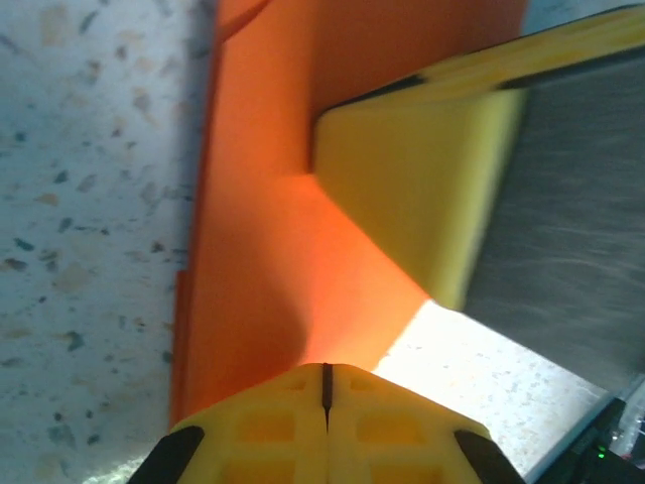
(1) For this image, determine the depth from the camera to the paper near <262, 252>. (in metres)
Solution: 0.081 m
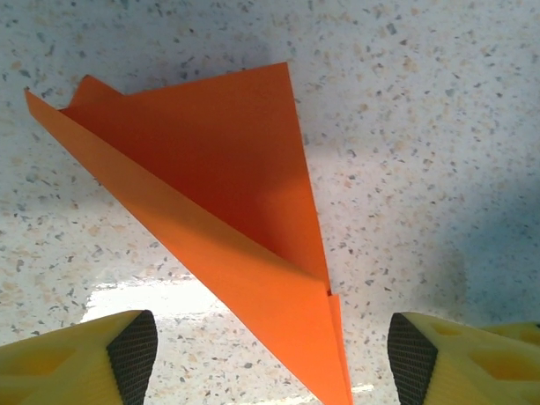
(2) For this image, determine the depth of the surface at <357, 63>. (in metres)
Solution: 0.138 m
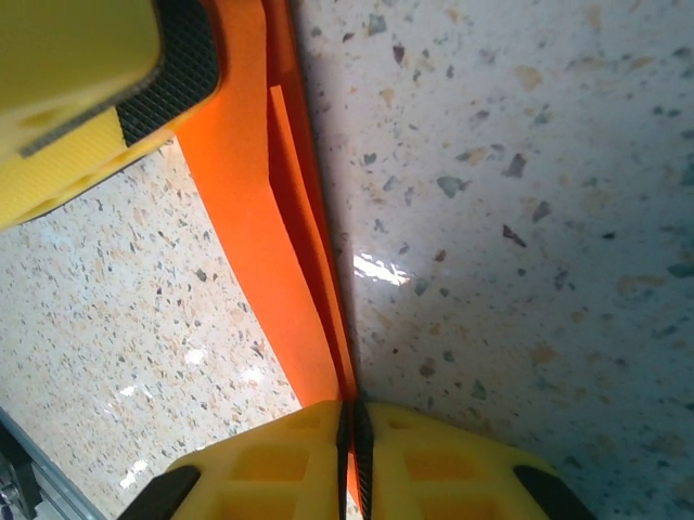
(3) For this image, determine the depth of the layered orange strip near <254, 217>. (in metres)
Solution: 0.089 m
